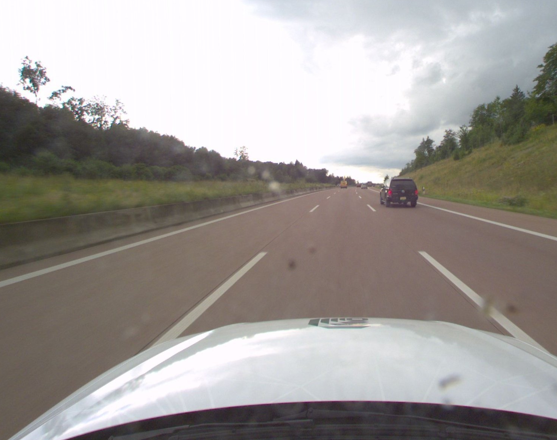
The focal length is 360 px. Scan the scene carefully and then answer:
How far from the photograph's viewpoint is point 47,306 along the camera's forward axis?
5268 mm

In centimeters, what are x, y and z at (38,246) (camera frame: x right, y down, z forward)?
(-498, 48, 875)

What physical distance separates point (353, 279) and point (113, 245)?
22.7 feet

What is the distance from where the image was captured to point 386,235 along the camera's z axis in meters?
10.1

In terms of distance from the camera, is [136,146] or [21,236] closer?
[21,236]

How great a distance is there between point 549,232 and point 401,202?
10.7 metres

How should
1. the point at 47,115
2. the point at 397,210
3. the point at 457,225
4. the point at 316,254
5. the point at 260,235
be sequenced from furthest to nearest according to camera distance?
the point at 47,115
the point at 397,210
the point at 457,225
the point at 260,235
the point at 316,254

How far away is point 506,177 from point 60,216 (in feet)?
116

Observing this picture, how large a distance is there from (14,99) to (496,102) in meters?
66.9

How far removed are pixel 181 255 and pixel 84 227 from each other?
11.2ft

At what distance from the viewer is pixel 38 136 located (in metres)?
53.7

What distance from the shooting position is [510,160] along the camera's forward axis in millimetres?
37812

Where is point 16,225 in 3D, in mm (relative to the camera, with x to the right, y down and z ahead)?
(-5203, 56, 8391)

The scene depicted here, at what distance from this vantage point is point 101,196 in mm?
11758

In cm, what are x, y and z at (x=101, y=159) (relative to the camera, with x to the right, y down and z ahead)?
(-2976, -1057, 6750)

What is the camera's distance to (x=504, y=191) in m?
27.6

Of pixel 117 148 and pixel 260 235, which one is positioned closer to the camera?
pixel 260 235

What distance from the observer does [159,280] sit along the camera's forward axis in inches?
249

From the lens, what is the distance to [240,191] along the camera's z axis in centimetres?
2480

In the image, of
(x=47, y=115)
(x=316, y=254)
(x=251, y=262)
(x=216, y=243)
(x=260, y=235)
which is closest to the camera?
(x=251, y=262)

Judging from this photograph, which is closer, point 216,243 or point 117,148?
point 216,243

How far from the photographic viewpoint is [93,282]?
6373mm

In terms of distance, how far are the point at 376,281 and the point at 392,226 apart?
720cm
